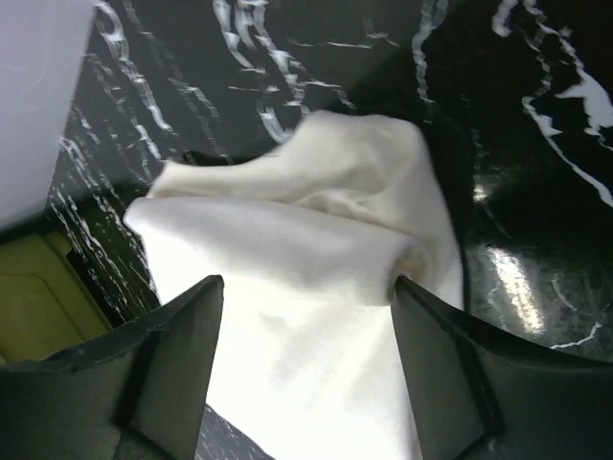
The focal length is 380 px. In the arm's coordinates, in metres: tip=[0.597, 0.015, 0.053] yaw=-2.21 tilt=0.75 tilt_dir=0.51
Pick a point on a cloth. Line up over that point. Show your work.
Cloth: pixel (309, 229)
Where the gripper would land: (305, 282)
Offset right in the image: about -0.010 m
Offset up in the image: about 0.014 m
Image right, in the arm's axes = (cos(yaw), sin(yaw)) = (cos(-2.21), sin(-2.21)) = (-0.597, -0.803)
Image up, in the arm's axes = (-sin(yaw), cos(yaw)) = (0.803, -0.597)
Move = offset right * image right + offset up * image up = -0.010 * (-0.597, -0.803) + 0.014 * (0.803, -0.597) = (0.017, 0.000) m
Goal = tip + move = (0.597, 0.015) + (0.017, 0.000) = (0.614, 0.015) m
Length of the move = sqrt(0.017^2 + 0.000^2) = 0.017 m
Lined up to begin with (within 0.02 m)? 0.017 < 0.02, so yes
